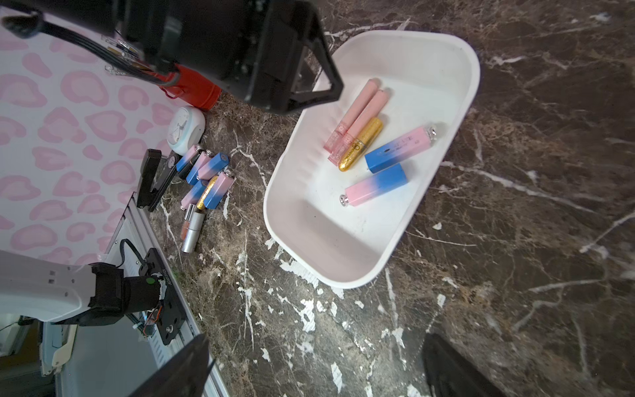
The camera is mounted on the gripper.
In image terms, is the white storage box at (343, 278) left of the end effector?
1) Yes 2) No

2

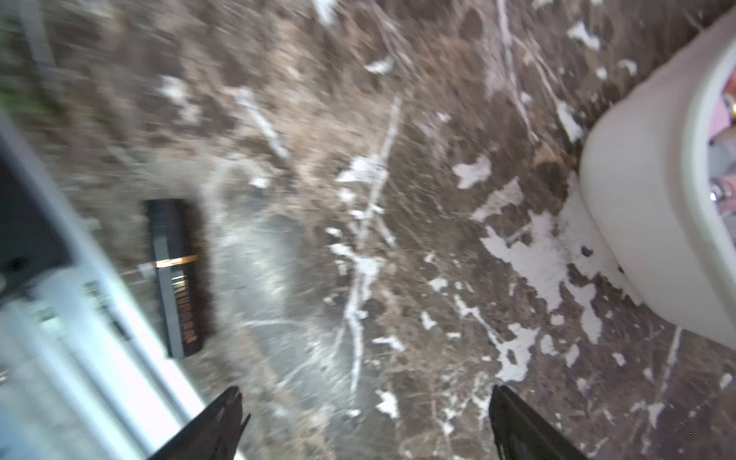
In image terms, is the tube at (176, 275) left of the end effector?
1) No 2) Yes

2

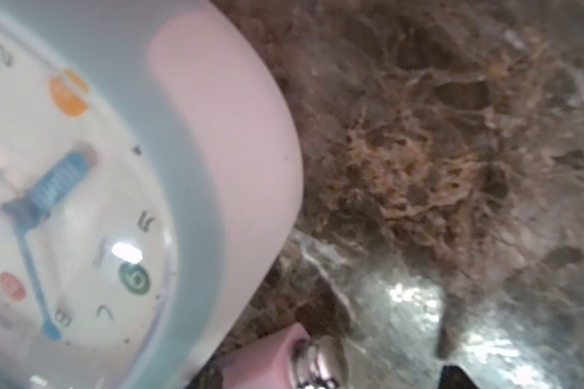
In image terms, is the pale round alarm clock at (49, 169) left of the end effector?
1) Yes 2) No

1

